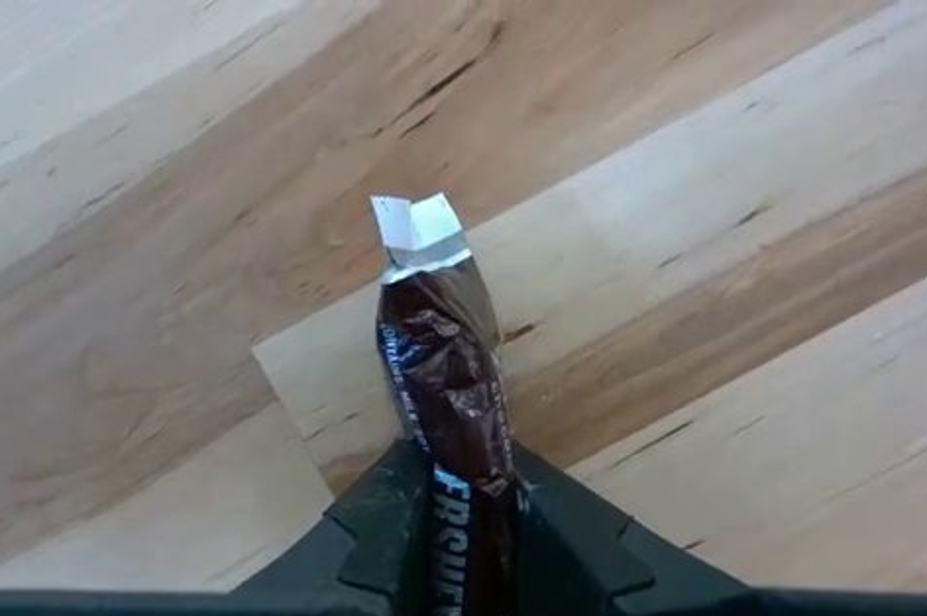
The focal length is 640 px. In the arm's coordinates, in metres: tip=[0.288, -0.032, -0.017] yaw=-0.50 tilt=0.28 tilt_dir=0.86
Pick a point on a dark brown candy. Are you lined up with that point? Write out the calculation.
Dark brown candy: at (442, 373)
Spot straight below the gripper: (469, 469)
Offset right in the picture ≈ -0.008 m
Offset up in the picture ≈ 0.019 m
Picture right, in the arm's axes = (cos(yaw), sin(yaw)) = (cos(-0.50), sin(-0.50)) = (0.878, -0.479)
Picture up, in the arm's axes = (-sin(yaw), cos(yaw)) = (0.479, 0.878)
Move = offset right × picture right + offset up × picture up = -0.008 × (0.878, -0.479) + 0.019 × (0.479, 0.878) = (0.002, 0.021) m
New position = tip + move = (0.288, -0.032) + (0.002, 0.021) = (0.290, -0.011) m
Distance to move = √(0.002² + 0.021²) = 0.021 m
Lined up (within 0.02 m)? 0.021 ≥ 0.02, so no
